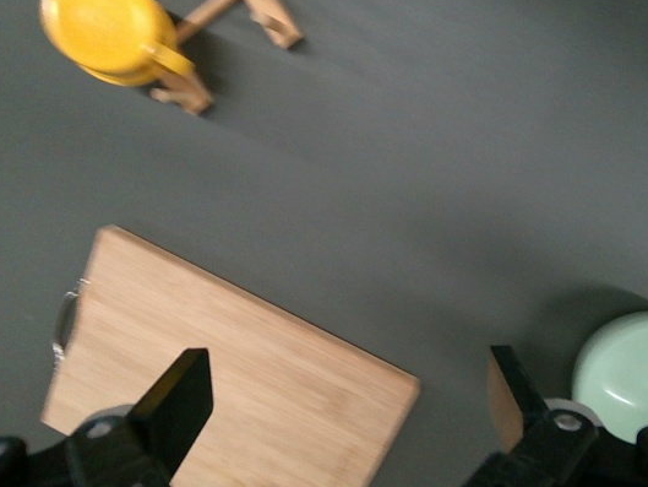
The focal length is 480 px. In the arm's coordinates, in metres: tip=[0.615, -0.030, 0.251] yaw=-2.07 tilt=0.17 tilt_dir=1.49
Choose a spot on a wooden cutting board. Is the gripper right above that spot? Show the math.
Wooden cutting board: pixel (310, 410)
Where the gripper would land: (414, 223)
Error right in the image ≈ -0.099 m
Error up in the image ≈ -0.180 m
Image right, in the arm's axes = (cos(yaw), sin(yaw)) = (cos(-2.07), sin(-2.07)) = (-0.479, -0.878)
Image up, in the arm's axes = (-sin(yaw), cos(yaw)) = (0.878, -0.479)
Move = error right × image right + error up × image up = -0.099 × (-0.479, -0.878) + (-0.180) × (0.878, -0.479) = (-0.111, 0.173) m
Target = tip + move = (0.615, -0.030) + (-0.111, 0.173) = (0.504, 0.143) m
Length of the move = √((-0.111)² + 0.173²) = 0.206 m
Lined up (within 0.02 m)? 0.206 ≥ 0.02, so no
